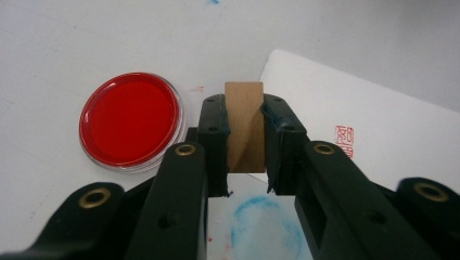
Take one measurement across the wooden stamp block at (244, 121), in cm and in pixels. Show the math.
Physical span ≈ 4.0 cm
Edges: (243, 83), (246, 173)
Span in pixels = √((246 − 243)² + (173 − 83)²) = 90 px
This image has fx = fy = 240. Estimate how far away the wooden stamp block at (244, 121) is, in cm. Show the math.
Depth = focal length × physical span ÷ span in pixels = 240 × 4.0 ÷ 90 = 10.7 cm
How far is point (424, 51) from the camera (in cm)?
18.9
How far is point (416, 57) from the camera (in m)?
0.188
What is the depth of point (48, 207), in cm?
17.1
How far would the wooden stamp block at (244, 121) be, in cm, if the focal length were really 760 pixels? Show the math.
Depth = focal length × physical span ÷ span in pixels = 760 × 4.0 ÷ 90 = 33.8 cm
